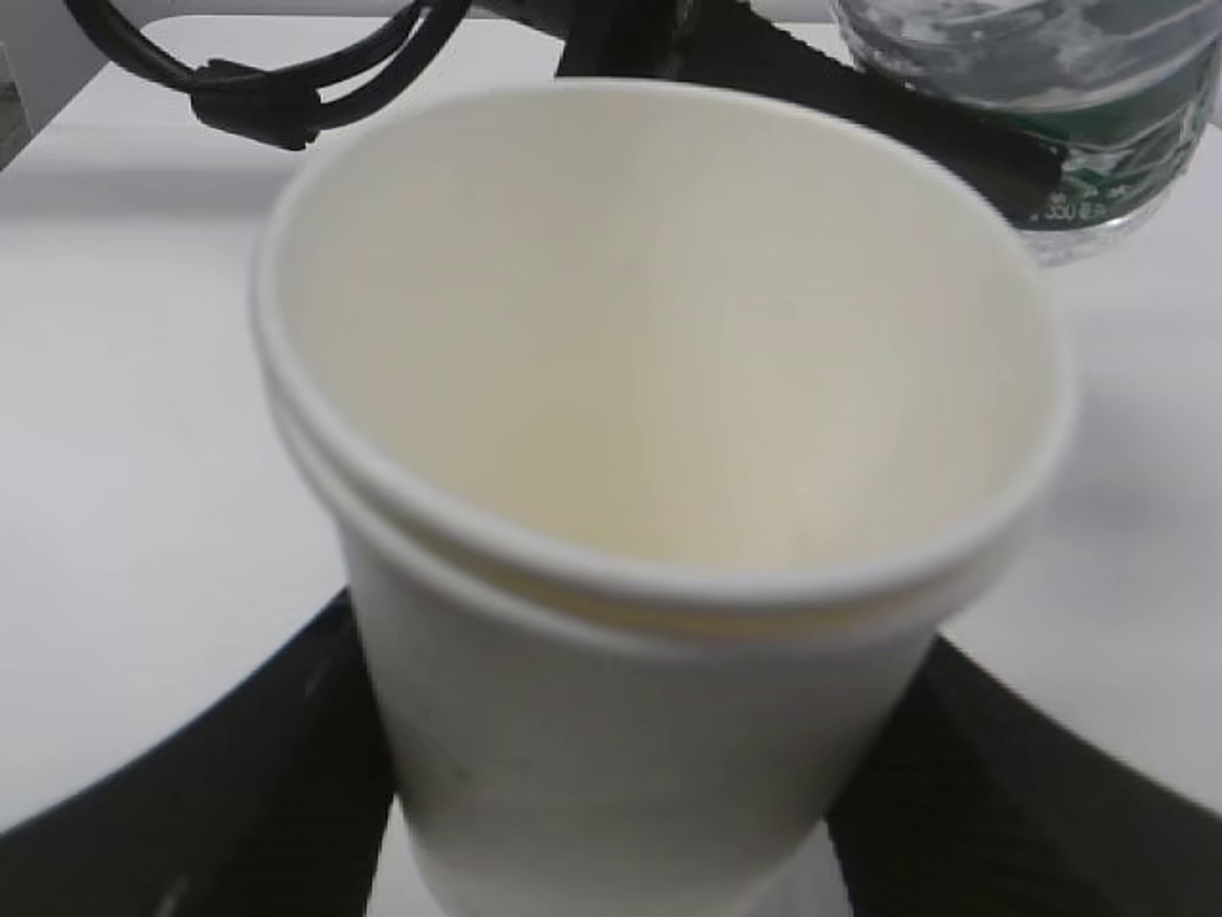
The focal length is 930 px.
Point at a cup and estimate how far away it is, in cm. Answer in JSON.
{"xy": [646, 635], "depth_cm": 6.3}
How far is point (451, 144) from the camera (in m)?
0.094
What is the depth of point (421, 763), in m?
0.095
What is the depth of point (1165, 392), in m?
0.313
